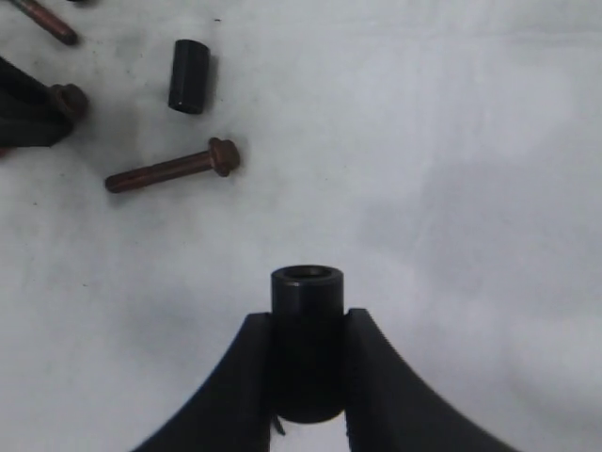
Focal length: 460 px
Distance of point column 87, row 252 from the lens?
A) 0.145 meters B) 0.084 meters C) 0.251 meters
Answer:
C) 0.251 meters
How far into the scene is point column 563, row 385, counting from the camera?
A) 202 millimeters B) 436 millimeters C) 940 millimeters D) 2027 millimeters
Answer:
A) 202 millimeters
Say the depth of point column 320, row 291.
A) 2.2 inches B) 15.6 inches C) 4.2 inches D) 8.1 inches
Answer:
C) 4.2 inches
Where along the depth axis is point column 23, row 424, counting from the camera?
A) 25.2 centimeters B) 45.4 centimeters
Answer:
A) 25.2 centimeters
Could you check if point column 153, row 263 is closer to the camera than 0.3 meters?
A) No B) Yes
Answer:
B) Yes
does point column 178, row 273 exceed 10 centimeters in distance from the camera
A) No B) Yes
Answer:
B) Yes
